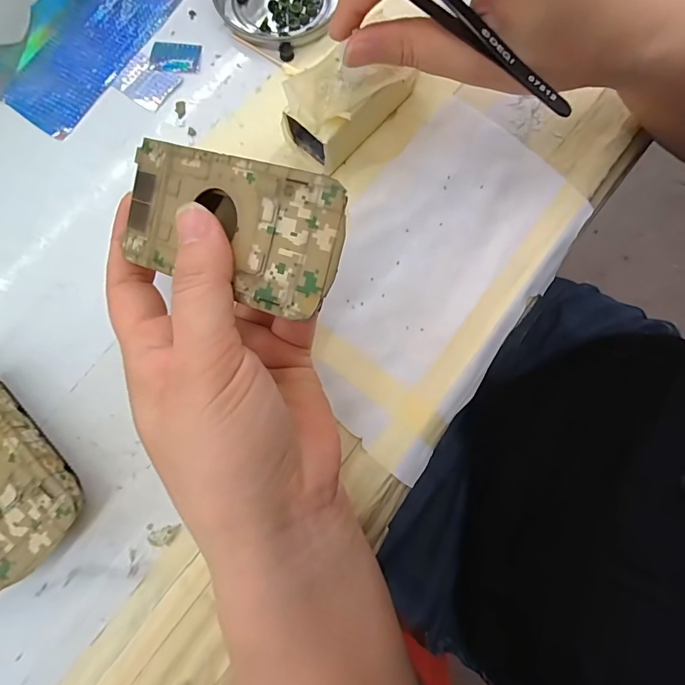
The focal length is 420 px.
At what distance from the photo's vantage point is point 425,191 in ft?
0.752

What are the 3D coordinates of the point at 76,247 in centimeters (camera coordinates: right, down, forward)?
(-14.1, -5.2, 23.5)

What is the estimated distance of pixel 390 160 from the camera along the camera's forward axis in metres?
0.233

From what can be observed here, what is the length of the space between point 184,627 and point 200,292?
15.3cm

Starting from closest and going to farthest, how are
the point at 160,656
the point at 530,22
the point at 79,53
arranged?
the point at 530,22, the point at 160,656, the point at 79,53

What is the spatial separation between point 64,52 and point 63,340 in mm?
176

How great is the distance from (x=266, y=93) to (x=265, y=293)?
16.3 centimetres

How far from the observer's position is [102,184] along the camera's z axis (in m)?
0.240

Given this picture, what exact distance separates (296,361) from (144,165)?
100 millimetres

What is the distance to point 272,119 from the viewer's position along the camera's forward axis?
239mm

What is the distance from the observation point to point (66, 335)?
0.228m

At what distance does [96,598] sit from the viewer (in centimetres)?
21.2

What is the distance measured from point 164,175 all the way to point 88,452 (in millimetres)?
139

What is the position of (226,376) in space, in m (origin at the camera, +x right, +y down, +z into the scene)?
(-0.035, 0.010, 0.137)

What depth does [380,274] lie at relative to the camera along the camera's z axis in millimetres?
225

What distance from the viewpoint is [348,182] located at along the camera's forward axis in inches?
9.07

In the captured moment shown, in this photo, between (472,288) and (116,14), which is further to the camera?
(116,14)

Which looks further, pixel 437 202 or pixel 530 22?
pixel 437 202

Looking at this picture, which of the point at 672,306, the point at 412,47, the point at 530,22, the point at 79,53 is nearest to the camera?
the point at 530,22

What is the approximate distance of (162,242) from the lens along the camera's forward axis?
0.169m

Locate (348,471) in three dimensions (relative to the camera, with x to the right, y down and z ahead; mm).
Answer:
(4, 59, 207)

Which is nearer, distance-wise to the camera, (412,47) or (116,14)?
(412,47)

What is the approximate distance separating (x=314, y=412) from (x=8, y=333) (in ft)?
0.555
